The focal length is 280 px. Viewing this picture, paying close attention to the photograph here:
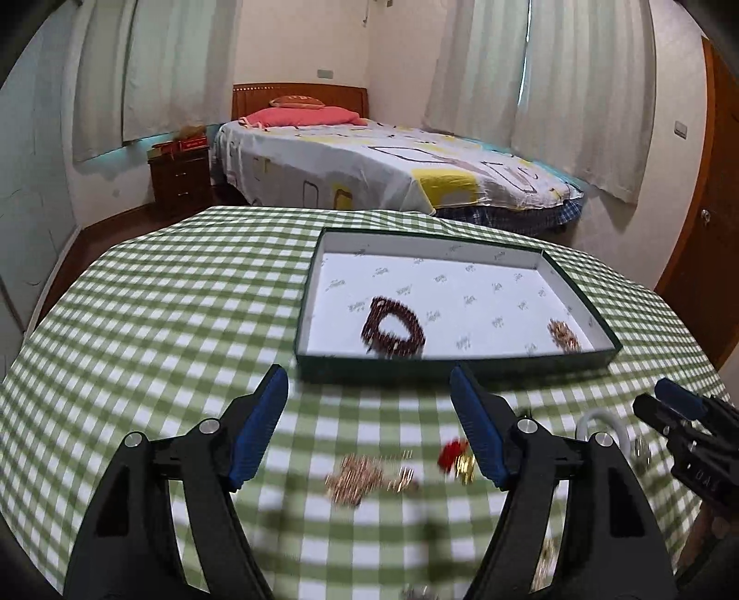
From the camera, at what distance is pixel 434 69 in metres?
1.72

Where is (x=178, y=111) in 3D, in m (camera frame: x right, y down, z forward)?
(-1.437, -1.401, 1.429)

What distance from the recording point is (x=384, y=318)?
0.27 metres

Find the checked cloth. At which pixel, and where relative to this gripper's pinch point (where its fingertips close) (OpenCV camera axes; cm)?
(162, 314), offset (-21.8, -1.7, 11.1)

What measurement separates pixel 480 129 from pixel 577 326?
1834 mm

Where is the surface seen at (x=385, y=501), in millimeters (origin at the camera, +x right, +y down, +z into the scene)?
(9, 123, 140)

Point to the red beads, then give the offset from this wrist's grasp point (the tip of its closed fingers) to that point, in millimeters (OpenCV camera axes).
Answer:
[393, 327], offset (22, -8, 132)

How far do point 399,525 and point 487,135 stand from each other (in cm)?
204.8

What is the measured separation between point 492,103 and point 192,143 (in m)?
2.06

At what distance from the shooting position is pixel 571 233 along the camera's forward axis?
4.679 feet

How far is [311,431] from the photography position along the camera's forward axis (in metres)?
0.17

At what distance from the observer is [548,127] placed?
1.23 meters

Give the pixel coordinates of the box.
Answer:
(462,363)

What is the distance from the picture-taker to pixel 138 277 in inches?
11.33

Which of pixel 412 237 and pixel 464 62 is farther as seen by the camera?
pixel 464 62

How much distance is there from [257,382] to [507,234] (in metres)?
0.56

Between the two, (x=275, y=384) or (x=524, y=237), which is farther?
(x=524, y=237)

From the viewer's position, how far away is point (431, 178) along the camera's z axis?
559mm

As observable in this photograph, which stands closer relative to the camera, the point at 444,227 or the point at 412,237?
the point at 412,237

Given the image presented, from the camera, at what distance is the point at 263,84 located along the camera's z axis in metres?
1.75
